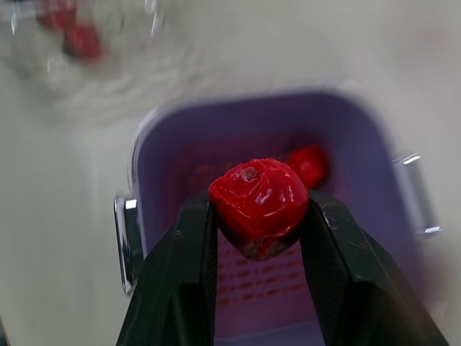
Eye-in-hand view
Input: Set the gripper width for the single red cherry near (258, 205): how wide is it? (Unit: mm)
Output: Somewhere near 27 mm.
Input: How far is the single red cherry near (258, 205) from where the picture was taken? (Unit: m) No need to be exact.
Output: I'd say 0.08 m.
